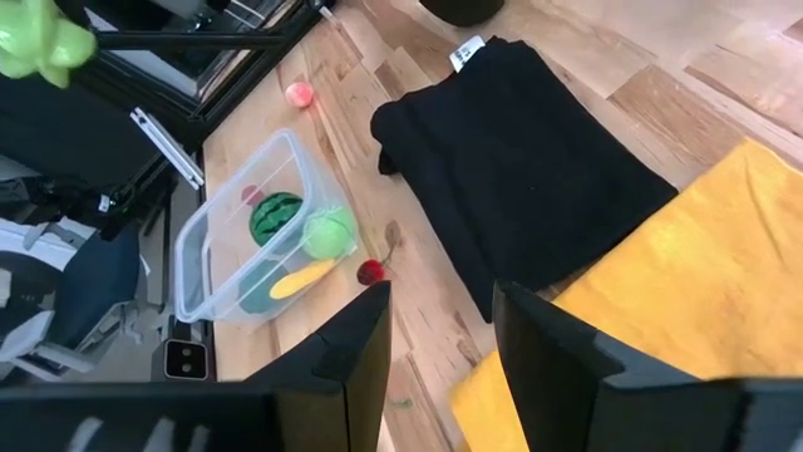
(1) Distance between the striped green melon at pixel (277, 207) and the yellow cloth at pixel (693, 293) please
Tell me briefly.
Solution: Around 32.4 cm, point to point.
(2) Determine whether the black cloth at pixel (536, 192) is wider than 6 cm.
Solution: yep
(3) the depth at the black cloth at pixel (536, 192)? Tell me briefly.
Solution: 28.5 cm from the camera.
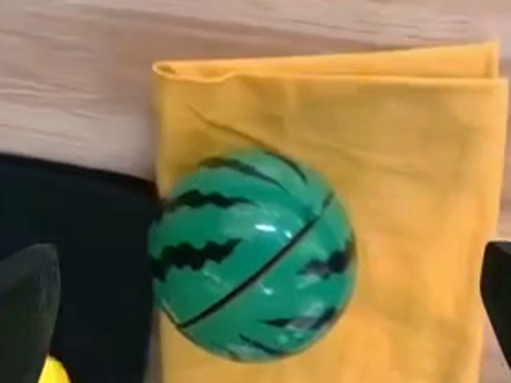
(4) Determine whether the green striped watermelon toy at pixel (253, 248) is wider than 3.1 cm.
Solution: yep
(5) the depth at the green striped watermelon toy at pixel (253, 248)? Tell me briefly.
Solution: 15.1 cm from the camera.
